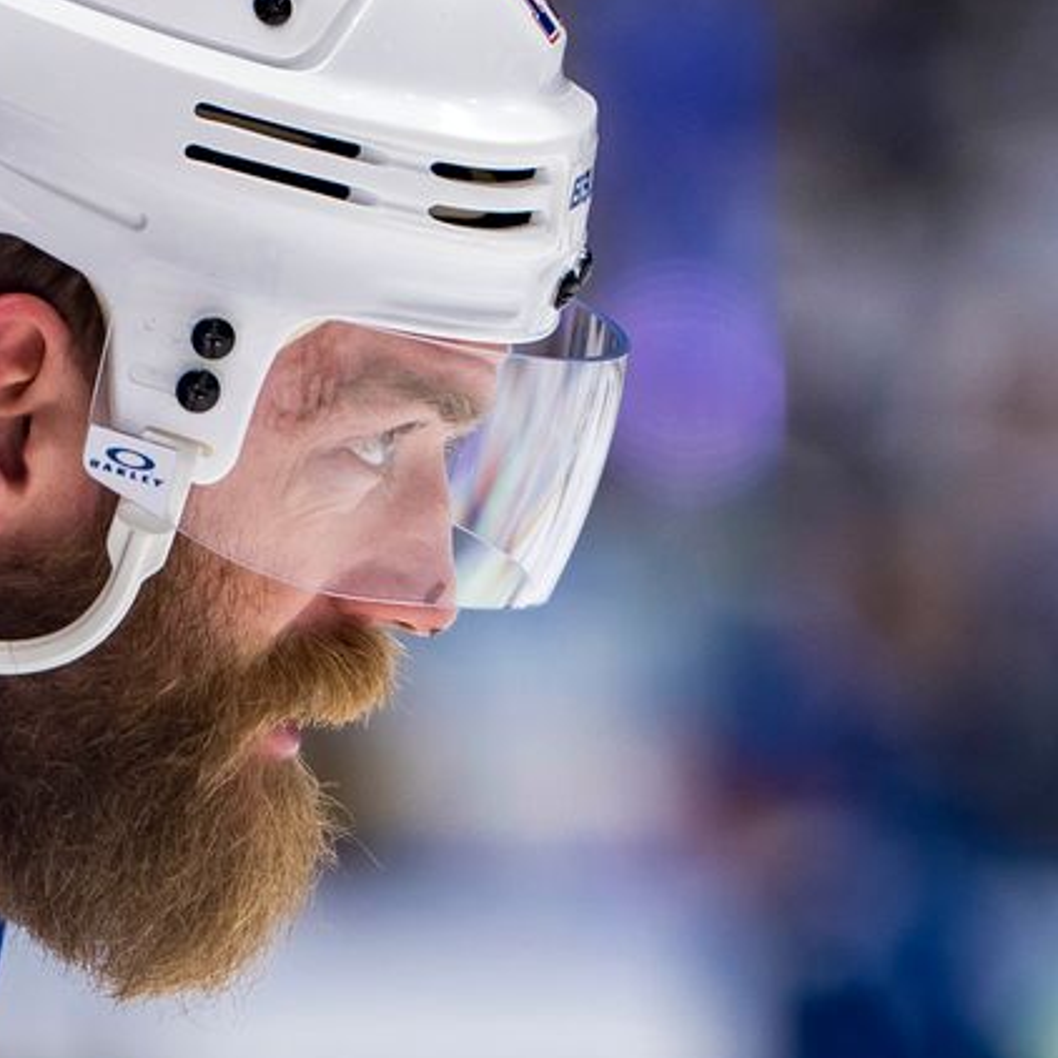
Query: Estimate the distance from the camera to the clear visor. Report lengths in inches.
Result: About 44.0 in
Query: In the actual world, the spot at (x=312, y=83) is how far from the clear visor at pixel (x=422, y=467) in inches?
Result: About 5.3 in
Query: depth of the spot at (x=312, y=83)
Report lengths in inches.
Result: About 40.7 in
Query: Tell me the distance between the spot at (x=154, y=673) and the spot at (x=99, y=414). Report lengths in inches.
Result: About 3.5 in
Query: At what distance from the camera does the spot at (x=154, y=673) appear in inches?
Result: About 43.8 in
